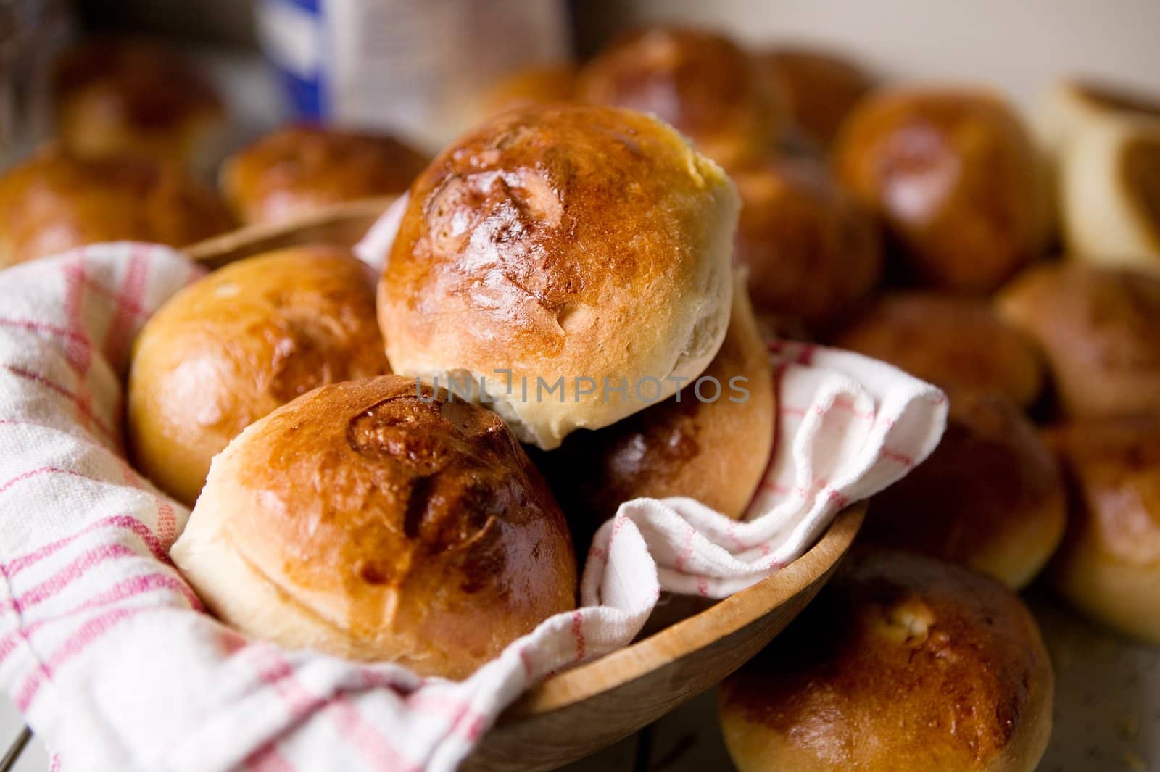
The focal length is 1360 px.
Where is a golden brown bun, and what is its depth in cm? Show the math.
Location: (380, 528)
Opposite edges: (196, 512), (568, 549)
Span in pixels = sqrt((568 - 196)**2 + (549 - 512)**2) = 374 px
Real span ~ 8.2 cm
Depth = focal length * real span / span in pixels = 1360 * 8.2 / 374 = 29.8 cm
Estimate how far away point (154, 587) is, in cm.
28.7
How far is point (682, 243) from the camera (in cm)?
32.7
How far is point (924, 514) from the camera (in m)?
0.41
